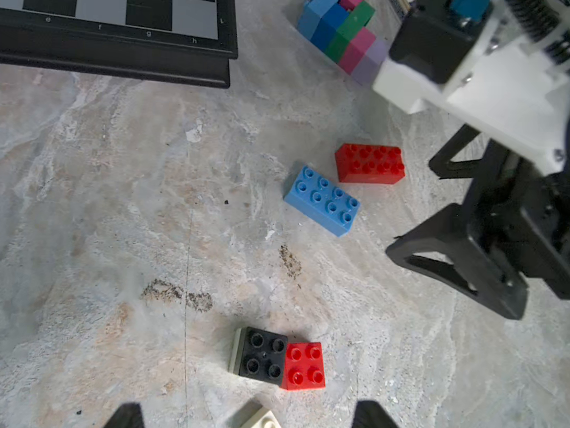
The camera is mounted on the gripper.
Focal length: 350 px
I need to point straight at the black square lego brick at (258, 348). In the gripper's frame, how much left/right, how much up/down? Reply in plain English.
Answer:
The alignment correction needed for the black square lego brick at (258, 348) in the gripper's frame is 0.9cm right and 10.3cm down.
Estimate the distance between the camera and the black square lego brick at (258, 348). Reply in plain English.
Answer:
Depth: 25.2cm.
